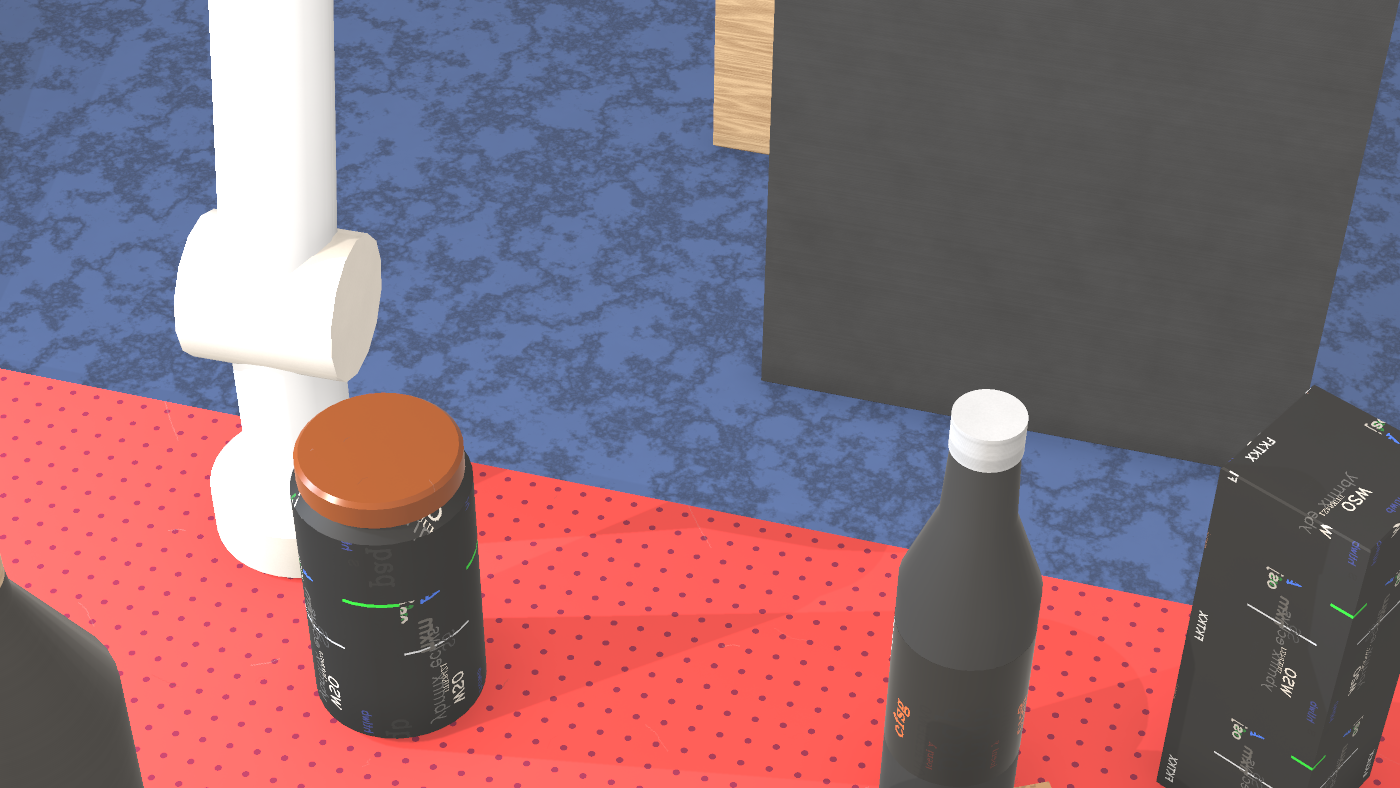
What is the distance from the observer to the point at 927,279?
2.507 meters

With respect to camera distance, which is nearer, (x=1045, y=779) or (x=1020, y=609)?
(x=1020, y=609)

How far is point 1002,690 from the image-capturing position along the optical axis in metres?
1.058

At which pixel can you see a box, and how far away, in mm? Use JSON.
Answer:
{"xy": [1294, 609], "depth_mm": 1028}

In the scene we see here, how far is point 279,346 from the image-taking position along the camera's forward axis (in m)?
1.144

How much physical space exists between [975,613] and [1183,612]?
23.6 centimetres

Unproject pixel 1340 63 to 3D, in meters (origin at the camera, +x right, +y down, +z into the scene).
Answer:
(0.562, -0.290, 2.224)

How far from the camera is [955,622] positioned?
3.375 ft

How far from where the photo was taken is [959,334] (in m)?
2.542

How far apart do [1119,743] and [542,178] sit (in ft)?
6.020

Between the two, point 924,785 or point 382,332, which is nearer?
point 924,785

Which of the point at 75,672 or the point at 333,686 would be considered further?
the point at 333,686

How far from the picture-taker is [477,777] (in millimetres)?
1147

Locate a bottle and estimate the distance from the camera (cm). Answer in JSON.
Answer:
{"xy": [966, 614], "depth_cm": 102.6}

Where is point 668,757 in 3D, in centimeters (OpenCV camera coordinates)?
(-1.4, 16.6, 115.7)

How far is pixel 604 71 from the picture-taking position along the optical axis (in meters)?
3.074

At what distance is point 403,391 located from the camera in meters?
2.642

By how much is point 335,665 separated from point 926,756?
267mm

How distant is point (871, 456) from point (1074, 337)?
240 mm
